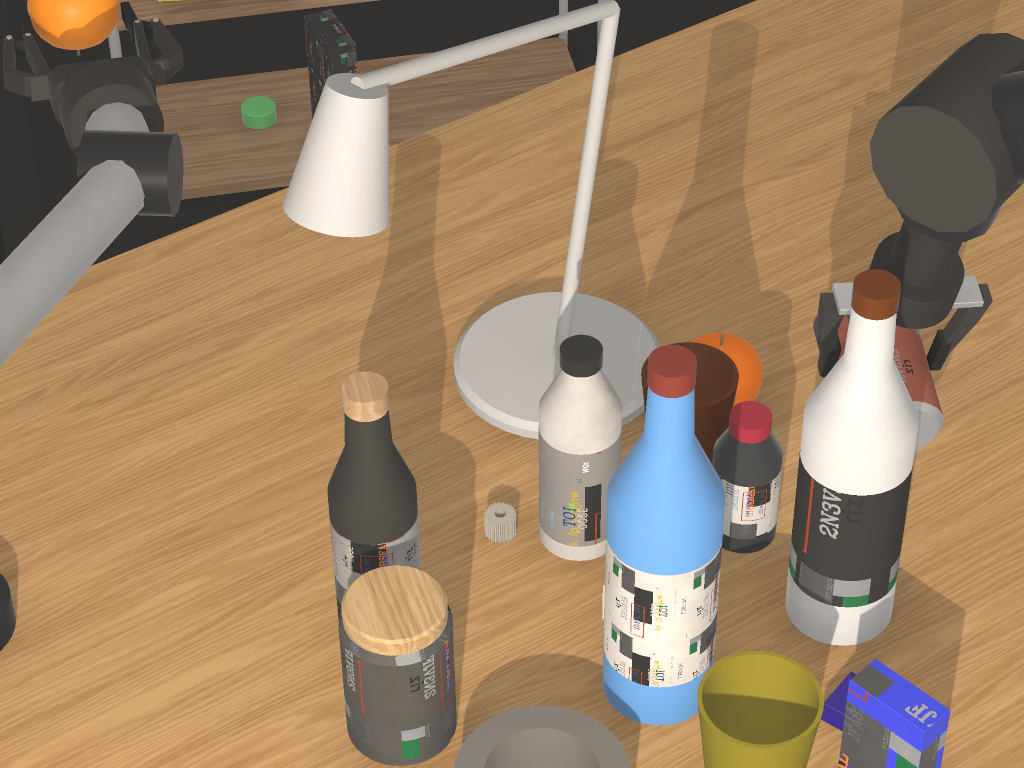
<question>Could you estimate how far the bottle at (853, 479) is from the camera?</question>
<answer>The camera is separated from the bottle at (853, 479) by 1.60 m.</answer>
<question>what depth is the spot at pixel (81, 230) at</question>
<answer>As far as I can tell, the spot at pixel (81, 230) is 1.69 m from the camera.</answer>
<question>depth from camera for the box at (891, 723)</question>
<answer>The distance from the camera to the box at (891, 723) is 1.56 m.</answer>
